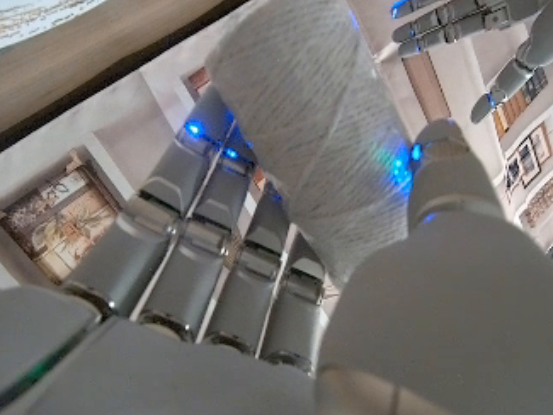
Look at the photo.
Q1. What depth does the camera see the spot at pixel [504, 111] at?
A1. 88.8 centimeters

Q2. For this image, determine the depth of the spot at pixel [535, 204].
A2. 95.4 centimeters

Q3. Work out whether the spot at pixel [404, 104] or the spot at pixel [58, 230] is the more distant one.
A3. the spot at pixel [404, 104]

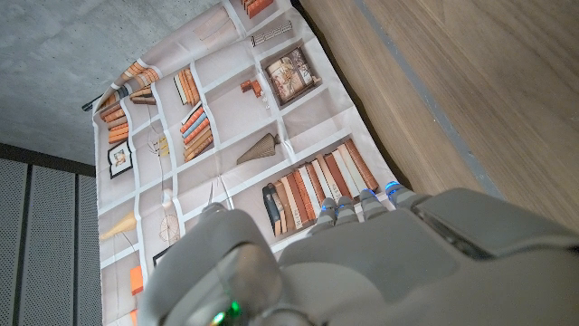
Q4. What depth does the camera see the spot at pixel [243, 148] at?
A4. 58.0 centimeters

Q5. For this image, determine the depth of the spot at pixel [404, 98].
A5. 30.3 centimeters

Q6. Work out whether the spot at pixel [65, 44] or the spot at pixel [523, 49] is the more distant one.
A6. the spot at pixel [65, 44]

